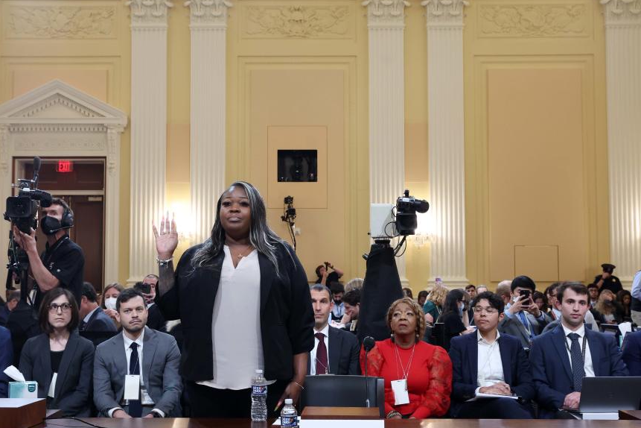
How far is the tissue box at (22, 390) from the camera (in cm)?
411.3
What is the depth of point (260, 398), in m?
3.156
